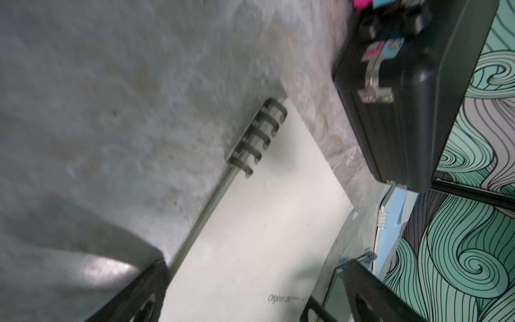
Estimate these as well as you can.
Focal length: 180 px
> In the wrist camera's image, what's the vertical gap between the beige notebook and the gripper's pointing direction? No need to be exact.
4 cm down
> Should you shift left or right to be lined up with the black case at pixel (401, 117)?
right
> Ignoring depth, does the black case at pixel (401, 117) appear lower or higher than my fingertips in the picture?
higher
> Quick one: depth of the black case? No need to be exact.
approximately 14 cm
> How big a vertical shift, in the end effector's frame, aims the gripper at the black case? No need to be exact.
5 cm up
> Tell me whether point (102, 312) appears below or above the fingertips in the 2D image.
below
